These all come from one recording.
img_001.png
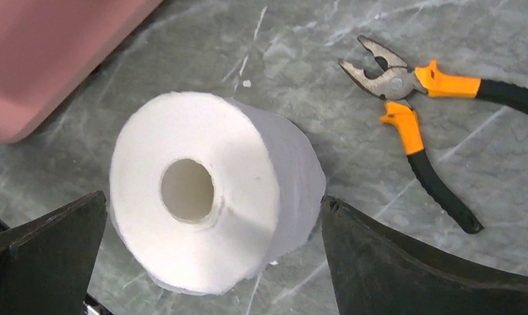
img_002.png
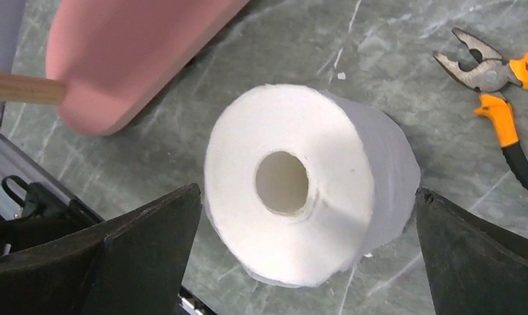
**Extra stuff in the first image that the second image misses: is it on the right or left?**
right

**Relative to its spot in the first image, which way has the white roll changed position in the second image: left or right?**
right

